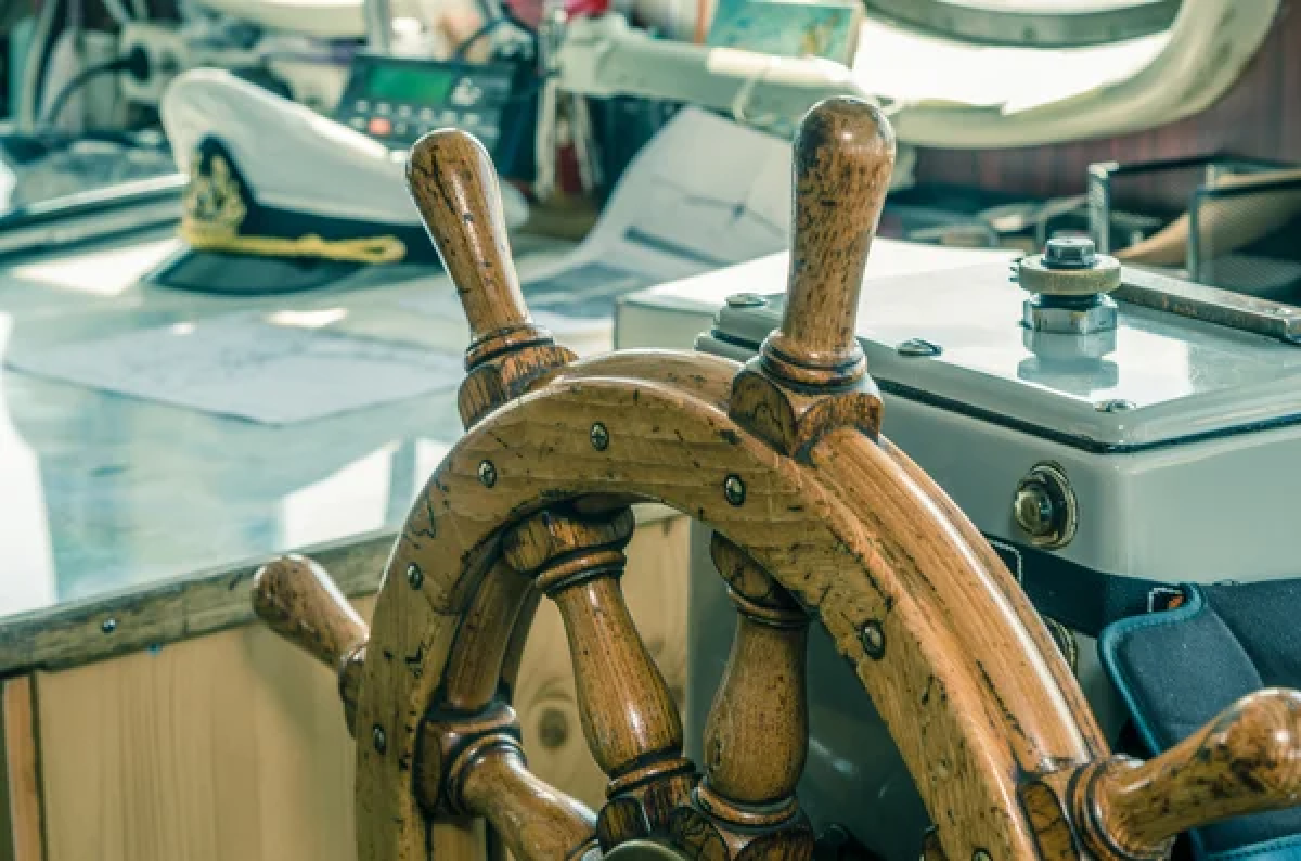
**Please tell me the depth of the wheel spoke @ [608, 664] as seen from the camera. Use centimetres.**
Approx. 130.8 cm

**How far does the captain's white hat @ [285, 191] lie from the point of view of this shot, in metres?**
Approx. 2.289 m

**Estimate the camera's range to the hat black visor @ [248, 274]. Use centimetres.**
Approx. 227.0 cm

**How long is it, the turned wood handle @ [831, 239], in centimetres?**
Approx. 11.9 cm

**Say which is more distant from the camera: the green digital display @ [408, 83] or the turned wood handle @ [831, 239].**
The green digital display

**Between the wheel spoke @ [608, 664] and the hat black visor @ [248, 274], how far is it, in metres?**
Approx. 1.030 m

